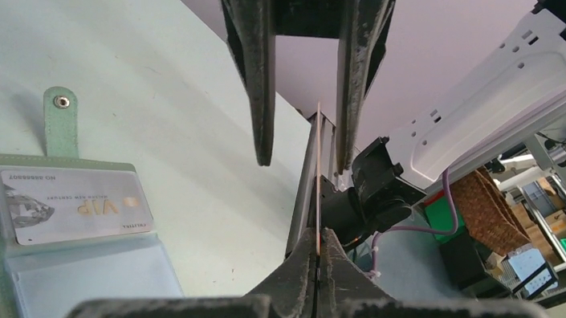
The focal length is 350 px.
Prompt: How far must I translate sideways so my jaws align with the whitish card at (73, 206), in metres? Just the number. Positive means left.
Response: +0.172

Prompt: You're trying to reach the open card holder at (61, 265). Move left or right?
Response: left

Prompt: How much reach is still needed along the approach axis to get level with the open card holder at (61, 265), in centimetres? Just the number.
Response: 2.1

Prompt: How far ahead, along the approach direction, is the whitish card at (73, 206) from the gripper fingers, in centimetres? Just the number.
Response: 6.4

